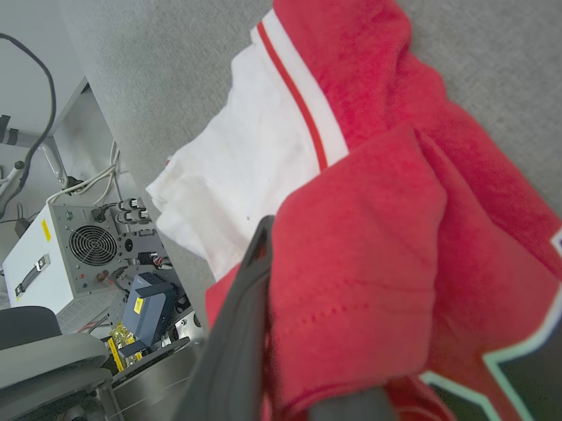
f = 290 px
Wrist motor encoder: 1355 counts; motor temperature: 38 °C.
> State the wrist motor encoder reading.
The wrist motor encoder reads 1355 counts.
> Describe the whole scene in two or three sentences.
A red fabric item with white parts and stripes lies crumpled on a grey surface, with part of it bunched up by a dark gripper. Off to the left, beyond the edge of the surface, there is a white box with a round fan vent, along with cables and other equipment.
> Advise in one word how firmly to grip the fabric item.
Gently
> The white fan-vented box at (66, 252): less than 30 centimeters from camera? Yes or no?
No
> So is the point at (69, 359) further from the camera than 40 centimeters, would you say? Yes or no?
No
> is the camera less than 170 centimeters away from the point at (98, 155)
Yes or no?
Yes
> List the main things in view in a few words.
Red and white cloth, gripper, fan-vented box, cables, grey surface
